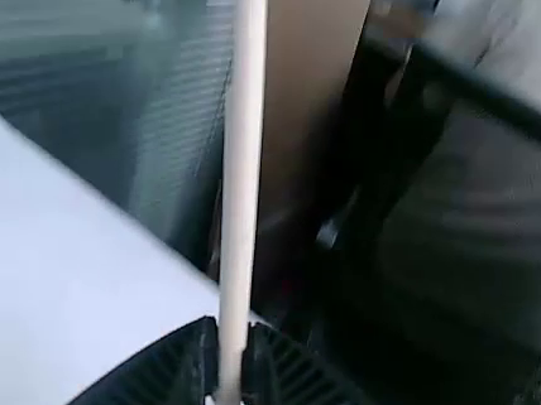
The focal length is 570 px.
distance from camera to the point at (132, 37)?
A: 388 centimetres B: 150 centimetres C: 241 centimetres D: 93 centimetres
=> D: 93 centimetres
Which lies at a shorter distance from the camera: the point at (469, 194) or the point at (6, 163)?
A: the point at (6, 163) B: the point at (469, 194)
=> A: the point at (6, 163)
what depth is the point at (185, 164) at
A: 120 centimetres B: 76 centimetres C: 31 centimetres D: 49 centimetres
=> A: 120 centimetres
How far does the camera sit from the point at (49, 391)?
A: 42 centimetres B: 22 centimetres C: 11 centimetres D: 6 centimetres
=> A: 42 centimetres
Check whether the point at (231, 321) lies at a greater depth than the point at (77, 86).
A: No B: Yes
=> A: No
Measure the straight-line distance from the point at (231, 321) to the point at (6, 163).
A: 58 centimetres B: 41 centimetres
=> A: 58 centimetres
